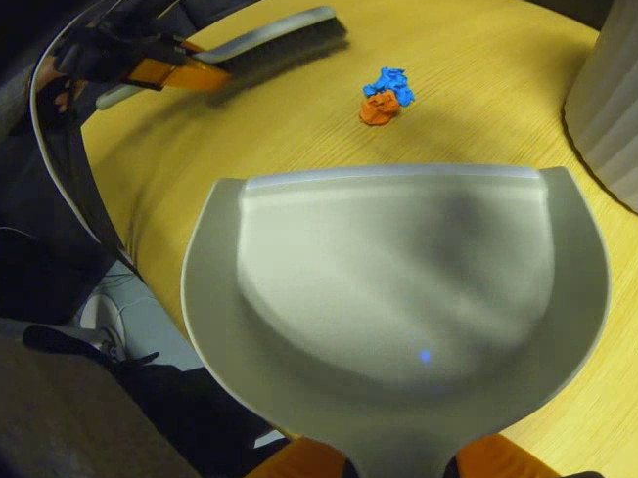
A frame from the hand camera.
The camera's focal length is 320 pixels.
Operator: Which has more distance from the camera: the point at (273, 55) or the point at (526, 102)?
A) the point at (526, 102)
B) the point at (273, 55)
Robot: B
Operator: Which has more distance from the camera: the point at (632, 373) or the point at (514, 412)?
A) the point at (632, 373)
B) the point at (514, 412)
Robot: A
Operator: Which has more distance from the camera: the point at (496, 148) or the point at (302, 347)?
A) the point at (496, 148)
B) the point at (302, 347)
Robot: A
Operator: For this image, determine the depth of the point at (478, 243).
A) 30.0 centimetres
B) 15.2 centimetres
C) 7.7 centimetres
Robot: B
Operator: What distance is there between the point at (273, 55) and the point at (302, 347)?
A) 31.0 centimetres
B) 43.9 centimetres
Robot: A
